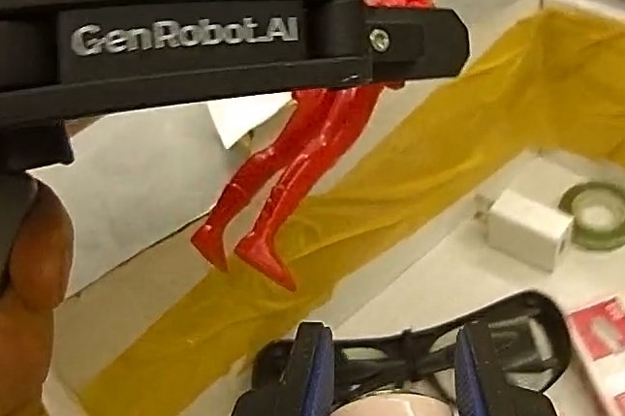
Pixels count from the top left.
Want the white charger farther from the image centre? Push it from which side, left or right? left
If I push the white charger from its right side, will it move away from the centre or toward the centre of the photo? toward the centre
